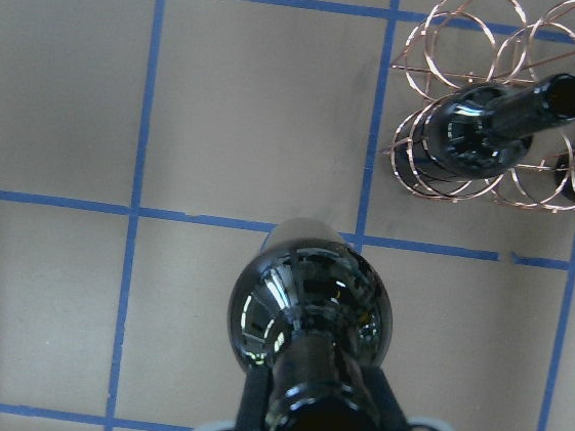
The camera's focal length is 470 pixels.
**Question:** Estimate depth: the spot at 174,129. Round it. Answer in a sentence.
**Answer:** The range from the camera to the spot at 174,129 is 51 centimeters.

**Question:** Estimate how far from the lens the spot at 207,328 is. Round it. Answer in a sentence.
**Answer:** From the viewpoint of this photo, the spot at 207,328 is 53 centimeters away.

**Question:** Quick one: depth of the spot at 568,152? Round it. Answer in a sentence.
**Answer:** By my estimate, the spot at 568,152 is 49 centimeters from the camera.

**Question:** How far would I have to move to get from the spot at 263,255 to the spot at 147,383 in a straight line? Round it. Answer in a sentence.
**Answer:** A straight line from the spot at 263,255 to the spot at 147,383 would be 40 centimeters long.

**Question:** Is the spot at 415,94 more distant from the camera than 85 centimeters? Yes or no?
**Answer:** no

**Question:** How far away does the spot at 147,383 sit from the point where this was shot? Round it. Answer in a sentence.
**Answer:** Measured from the camera, the spot at 147,383 is 53 centimeters away.

**Question:** How far into the scene is the spot at 361,86, counting from the camera? Round it. Answer in a sentence.
**Answer:** The distance from the camera to the spot at 361,86 is 51 centimeters.

**Question:** Where along the depth axis is the spot at 263,255, counting from the camera? Round it. Answer in a sentence.
**Answer:** The camera's distance to the spot at 263,255 comes out to 20 centimeters.

